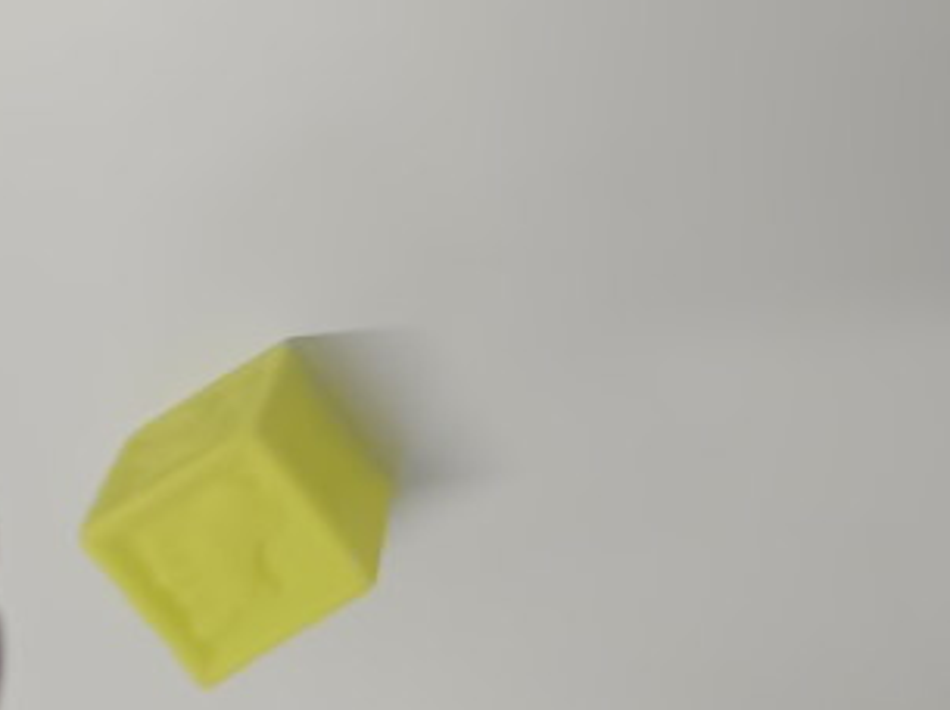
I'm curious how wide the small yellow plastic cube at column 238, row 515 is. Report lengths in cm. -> 8 cm.
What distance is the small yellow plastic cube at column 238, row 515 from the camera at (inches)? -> 16 in.
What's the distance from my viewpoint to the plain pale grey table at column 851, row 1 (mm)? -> 420 mm.
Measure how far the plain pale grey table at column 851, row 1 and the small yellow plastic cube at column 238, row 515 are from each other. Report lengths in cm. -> 21 cm.
